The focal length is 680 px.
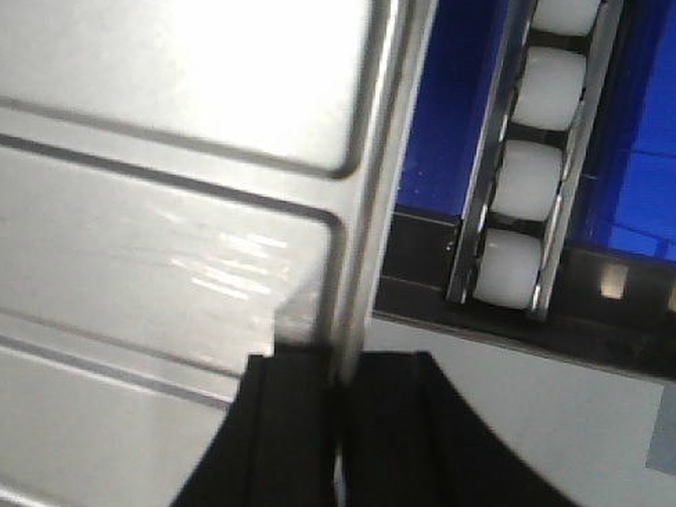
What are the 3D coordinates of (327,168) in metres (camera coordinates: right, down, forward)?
(-0.002, -0.015, 0.117)

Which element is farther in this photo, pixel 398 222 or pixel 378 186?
pixel 398 222

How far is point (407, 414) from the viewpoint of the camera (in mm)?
94

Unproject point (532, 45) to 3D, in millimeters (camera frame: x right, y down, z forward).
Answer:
(76, -82, 267)

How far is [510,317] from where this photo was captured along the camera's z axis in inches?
11.39

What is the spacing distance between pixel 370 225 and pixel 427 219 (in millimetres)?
176

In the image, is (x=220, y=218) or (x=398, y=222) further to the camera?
(x=398, y=222)

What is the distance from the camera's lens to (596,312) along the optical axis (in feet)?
0.97

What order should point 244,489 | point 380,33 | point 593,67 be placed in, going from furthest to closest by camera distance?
point 593,67 > point 380,33 > point 244,489

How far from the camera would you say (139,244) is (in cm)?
12.7

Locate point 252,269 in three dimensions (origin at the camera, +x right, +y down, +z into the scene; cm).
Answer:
(-1.5, 0.3, 12.4)

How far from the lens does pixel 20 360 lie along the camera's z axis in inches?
5.61

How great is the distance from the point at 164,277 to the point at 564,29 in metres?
0.20

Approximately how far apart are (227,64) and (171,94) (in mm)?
11

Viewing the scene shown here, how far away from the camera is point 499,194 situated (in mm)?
281

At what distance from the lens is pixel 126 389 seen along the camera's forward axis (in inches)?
5.45

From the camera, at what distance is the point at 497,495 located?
0.07m

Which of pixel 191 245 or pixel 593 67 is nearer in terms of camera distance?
pixel 191 245

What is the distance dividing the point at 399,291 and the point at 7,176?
19.1 centimetres

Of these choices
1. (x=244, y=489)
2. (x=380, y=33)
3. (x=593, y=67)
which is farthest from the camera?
(x=593, y=67)

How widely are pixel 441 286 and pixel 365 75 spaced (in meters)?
0.19

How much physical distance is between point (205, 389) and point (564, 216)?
0.19 m

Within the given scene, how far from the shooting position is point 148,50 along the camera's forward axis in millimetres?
117
